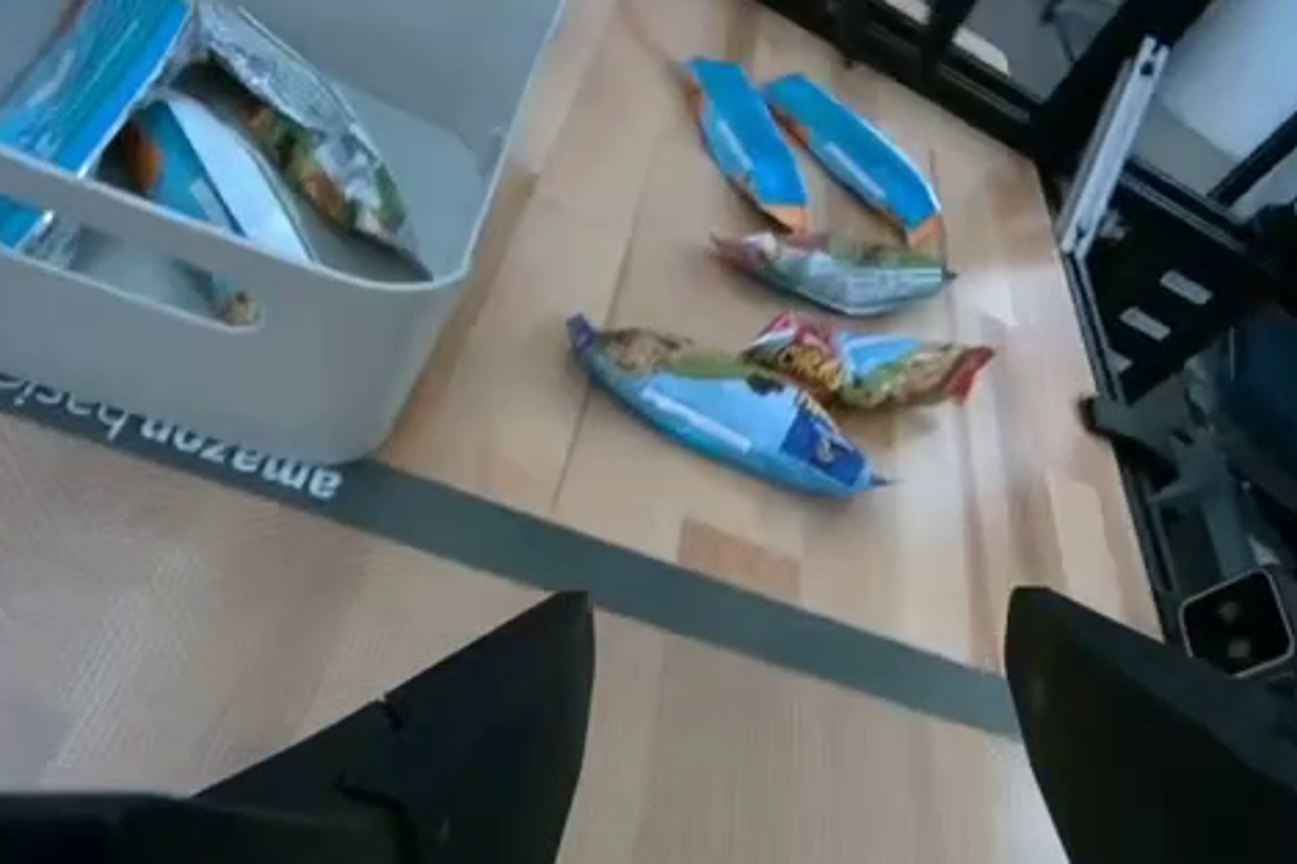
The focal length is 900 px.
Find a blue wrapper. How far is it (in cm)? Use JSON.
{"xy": [716, 401], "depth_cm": 31.8}
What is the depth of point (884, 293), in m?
0.43
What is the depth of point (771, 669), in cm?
28.6
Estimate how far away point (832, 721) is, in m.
0.28
